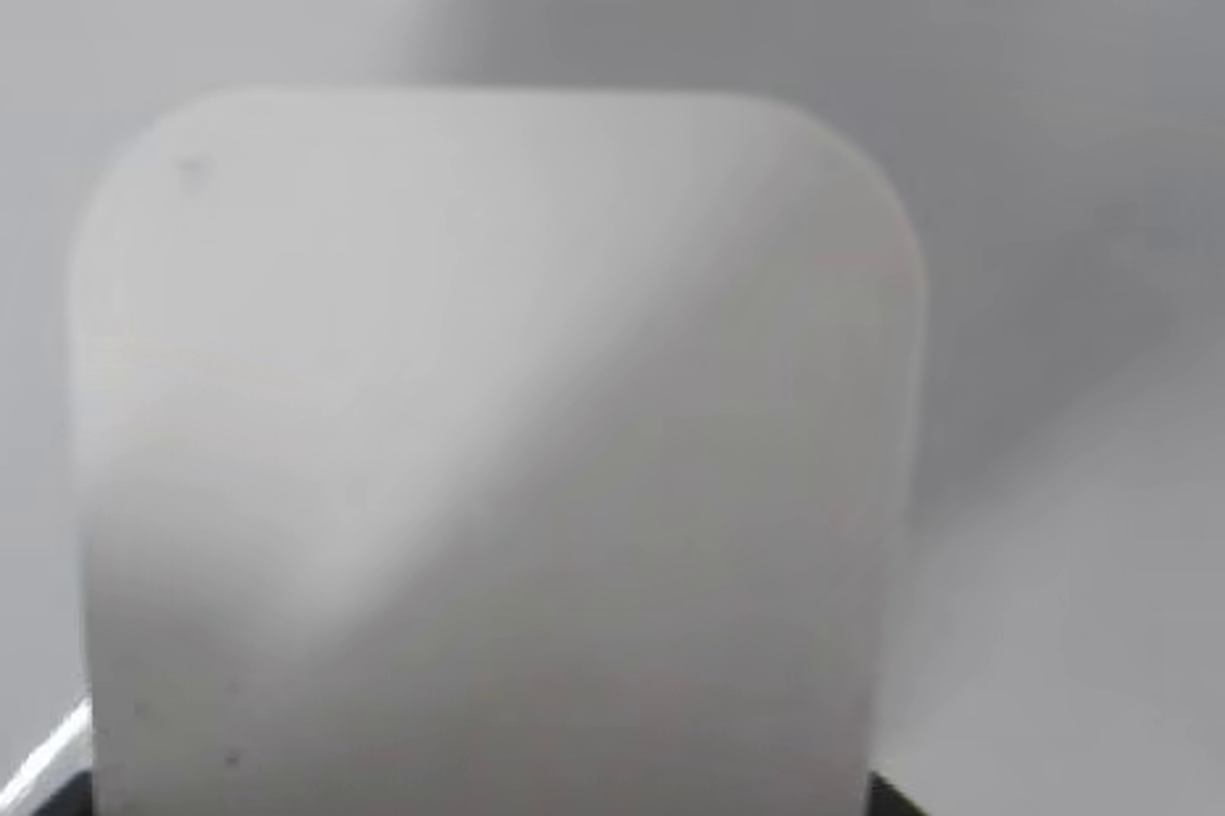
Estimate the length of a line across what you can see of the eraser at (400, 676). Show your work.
Actual size ~ 5.9 cm
Opposite edges: (90, 676), (875, 676)
Apparent size = 875 - 90 = 785 px
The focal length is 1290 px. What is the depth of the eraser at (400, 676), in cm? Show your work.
Distance from the camera = focal length * actual size / apparent size = 1290 * 5.9 / 785 = 9.7 cm
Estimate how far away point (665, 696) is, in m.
0.097
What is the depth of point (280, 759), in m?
0.099
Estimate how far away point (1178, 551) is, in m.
0.207
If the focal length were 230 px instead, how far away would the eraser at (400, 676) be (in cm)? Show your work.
Distance from the camera = focal length * actual size / apparent size = 230 * 5.9 / 785 = 1.7 cm
